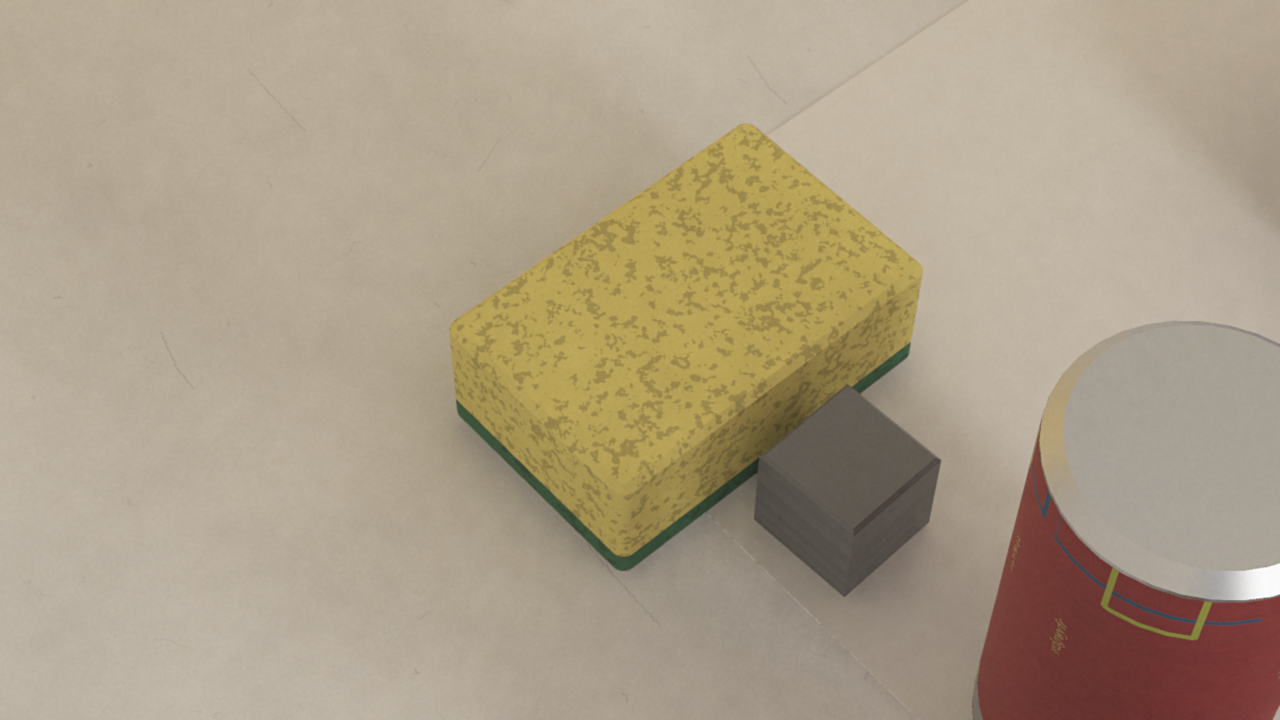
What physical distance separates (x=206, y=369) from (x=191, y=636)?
0.079 m

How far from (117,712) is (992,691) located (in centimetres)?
20.6

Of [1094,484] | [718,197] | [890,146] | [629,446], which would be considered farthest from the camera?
[890,146]

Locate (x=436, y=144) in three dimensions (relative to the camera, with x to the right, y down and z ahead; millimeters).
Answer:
(-57, -60, 680)

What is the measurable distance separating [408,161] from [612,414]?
0.431 feet

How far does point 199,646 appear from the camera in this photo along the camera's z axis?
1.927 ft

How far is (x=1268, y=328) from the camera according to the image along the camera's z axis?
64.4 centimetres

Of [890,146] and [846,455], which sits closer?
[846,455]

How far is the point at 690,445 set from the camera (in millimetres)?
577

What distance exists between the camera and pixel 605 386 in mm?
585

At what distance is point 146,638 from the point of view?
0.589 metres

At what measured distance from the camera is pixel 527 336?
1.947 feet

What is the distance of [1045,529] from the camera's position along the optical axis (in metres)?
0.483

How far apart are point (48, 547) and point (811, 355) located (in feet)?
0.641

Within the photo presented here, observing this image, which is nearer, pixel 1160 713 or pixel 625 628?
pixel 1160 713

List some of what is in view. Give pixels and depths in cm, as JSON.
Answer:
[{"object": "sponge", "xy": [682, 341], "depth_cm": 59.3}]

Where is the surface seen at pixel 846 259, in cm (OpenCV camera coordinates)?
(5.2, -2.5, 60.8)

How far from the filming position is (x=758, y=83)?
0.694 m
